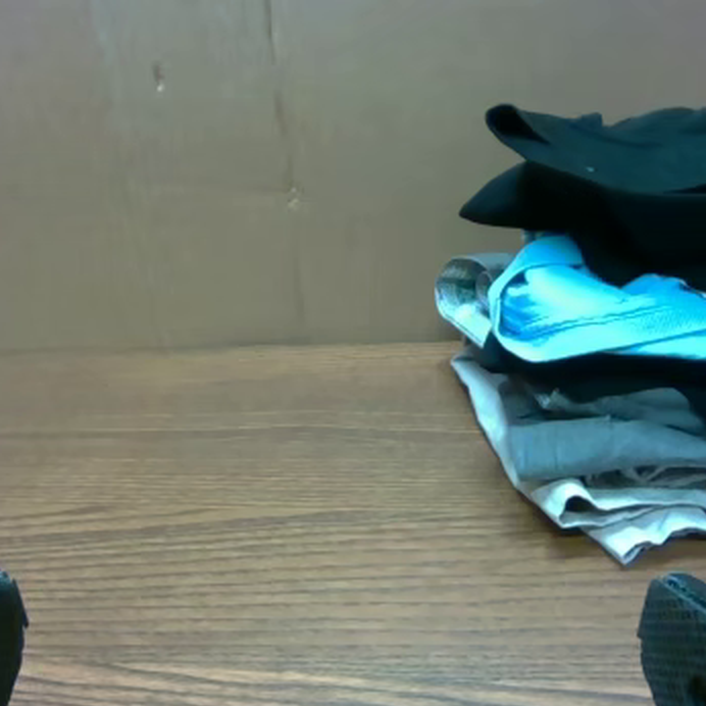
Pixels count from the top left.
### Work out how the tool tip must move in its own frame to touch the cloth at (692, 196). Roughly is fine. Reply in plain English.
0.16 m to the right, 0.02 m up and 0.23 m forward in the gripper frame.

